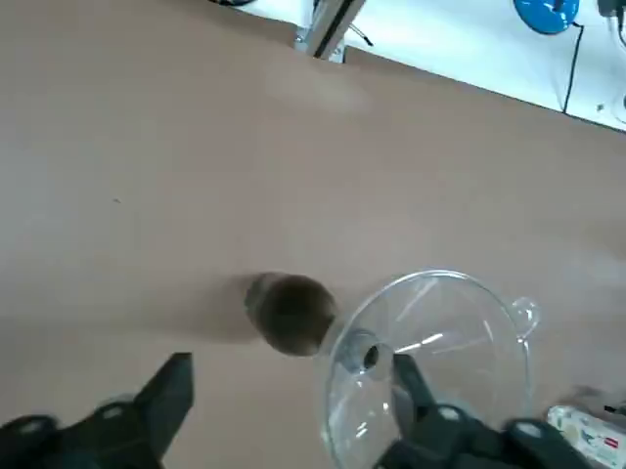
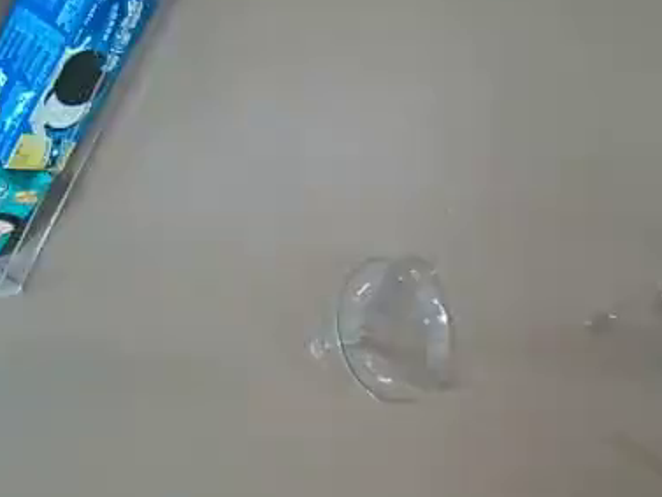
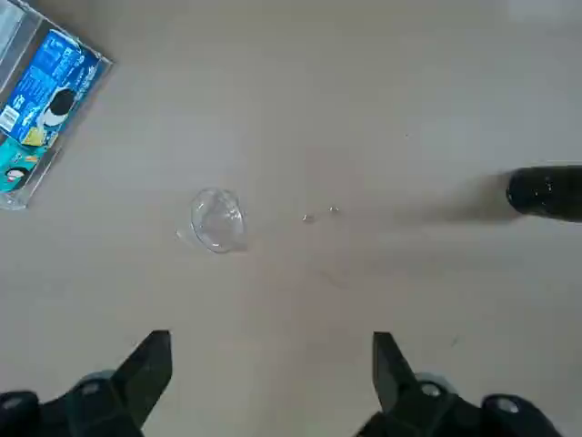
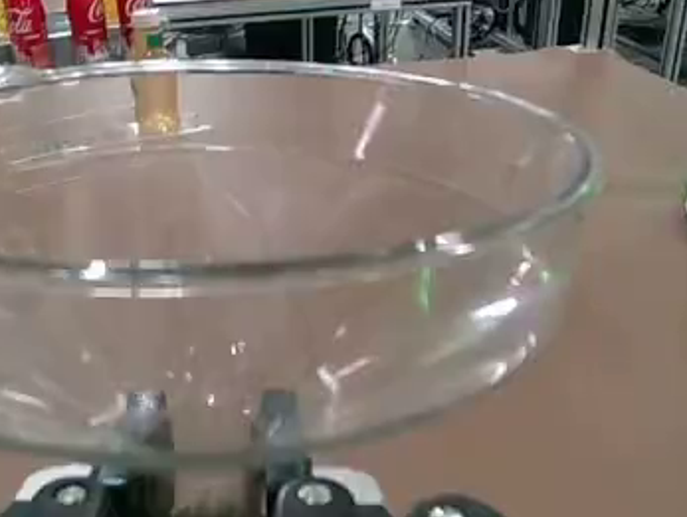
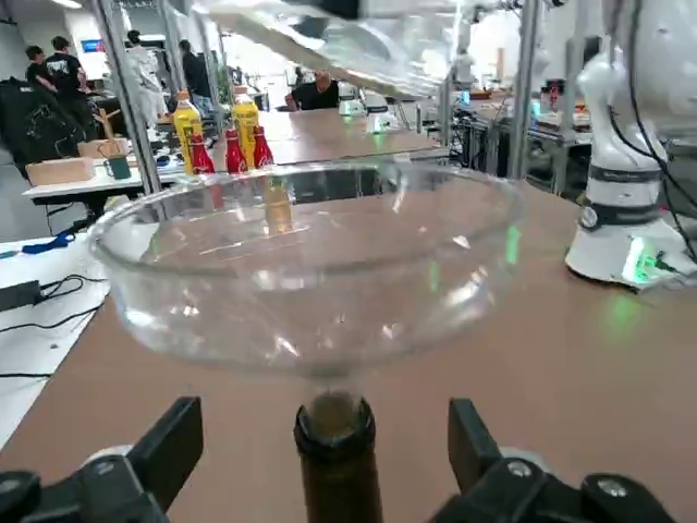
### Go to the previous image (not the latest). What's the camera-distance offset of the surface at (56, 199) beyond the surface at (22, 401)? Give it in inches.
~3.2 in

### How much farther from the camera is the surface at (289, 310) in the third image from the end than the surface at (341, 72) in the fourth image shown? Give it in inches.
18.4 in

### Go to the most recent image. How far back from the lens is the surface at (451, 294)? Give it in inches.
~4.7 in

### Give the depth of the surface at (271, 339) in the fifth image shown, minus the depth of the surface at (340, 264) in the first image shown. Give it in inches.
-17.7 in

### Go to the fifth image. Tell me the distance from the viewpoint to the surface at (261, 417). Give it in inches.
~21.5 in

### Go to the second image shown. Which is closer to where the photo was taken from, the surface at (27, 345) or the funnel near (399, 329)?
the funnel near (399, 329)

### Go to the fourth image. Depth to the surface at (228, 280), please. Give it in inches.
~3.5 in

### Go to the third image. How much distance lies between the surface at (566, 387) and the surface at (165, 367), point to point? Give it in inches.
~32.6 in

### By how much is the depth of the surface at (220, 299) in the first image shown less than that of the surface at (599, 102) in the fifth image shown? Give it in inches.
8.6 in

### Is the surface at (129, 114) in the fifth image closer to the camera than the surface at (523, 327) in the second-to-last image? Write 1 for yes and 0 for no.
0

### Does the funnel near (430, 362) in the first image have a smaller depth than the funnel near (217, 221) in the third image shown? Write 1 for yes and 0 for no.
1

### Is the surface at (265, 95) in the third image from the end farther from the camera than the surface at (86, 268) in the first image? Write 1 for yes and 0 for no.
1

